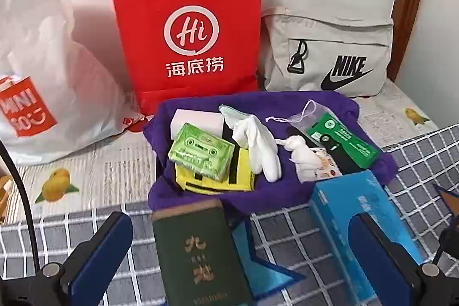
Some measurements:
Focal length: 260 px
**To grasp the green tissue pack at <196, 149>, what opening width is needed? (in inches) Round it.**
2

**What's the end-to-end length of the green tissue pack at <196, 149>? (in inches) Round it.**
3

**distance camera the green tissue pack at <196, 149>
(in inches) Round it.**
13

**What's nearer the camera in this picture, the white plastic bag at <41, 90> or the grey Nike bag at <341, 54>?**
white plastic bag

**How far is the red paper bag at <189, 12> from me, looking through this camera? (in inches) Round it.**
14

